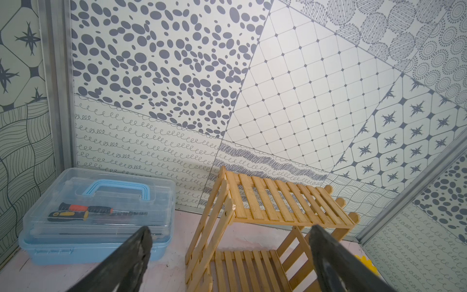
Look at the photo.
Operator: Left of the end effector or right of it, where's the toolbox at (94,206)?
Robot: left
Operator: How should I move, left or right, to get my gripper in line with the screwdriver at (65,207)?
Robot: left
Operator: Compute the depth of the toolbox in camera coordinates.
Robot: 14.3 in
Operator: Estimate the camera's range to the screwdriver at (65,207).
Robot: 13.4 in
